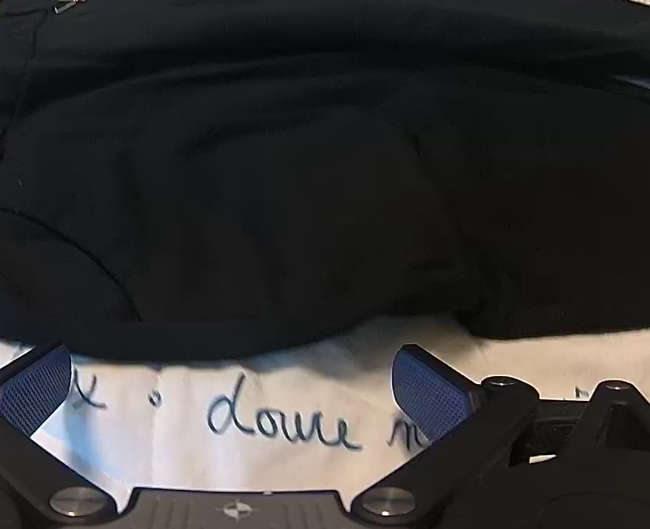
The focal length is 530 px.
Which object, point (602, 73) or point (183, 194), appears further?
point (602, 73)

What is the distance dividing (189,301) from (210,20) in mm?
173

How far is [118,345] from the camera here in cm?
16.0

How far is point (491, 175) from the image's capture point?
9.17 inches

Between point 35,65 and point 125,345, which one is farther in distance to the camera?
point 35,65

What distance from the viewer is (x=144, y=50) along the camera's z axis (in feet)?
0.83

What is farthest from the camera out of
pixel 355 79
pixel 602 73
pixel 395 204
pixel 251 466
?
pixel 602 73

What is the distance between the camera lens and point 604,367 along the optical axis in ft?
0.58

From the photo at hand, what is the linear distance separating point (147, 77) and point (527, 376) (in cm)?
22.3

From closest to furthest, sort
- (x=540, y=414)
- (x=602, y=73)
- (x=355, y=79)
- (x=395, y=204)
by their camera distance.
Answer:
(x=540, y=414)
(x=395, y=204)
(x=355, y=79)
(x=602, y=73)

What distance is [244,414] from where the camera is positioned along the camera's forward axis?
0.512ft

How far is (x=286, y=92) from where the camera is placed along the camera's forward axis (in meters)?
0.25

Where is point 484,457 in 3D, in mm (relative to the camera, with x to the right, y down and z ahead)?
(26, 31, 78)

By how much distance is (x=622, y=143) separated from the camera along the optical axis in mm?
265

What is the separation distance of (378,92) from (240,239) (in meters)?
0.12

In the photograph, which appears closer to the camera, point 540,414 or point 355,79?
point 540,414

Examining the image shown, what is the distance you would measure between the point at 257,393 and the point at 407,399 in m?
0.05

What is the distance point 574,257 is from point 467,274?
7.3 centimetres

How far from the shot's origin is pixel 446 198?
22.1cm

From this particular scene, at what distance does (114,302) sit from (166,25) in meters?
0.18

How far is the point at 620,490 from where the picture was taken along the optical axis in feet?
0.21

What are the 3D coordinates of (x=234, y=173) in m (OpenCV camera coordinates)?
(-0.037, -0.037, 0.213)

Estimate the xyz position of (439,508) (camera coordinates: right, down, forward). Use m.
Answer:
(0.017, 0.034, 0.067)
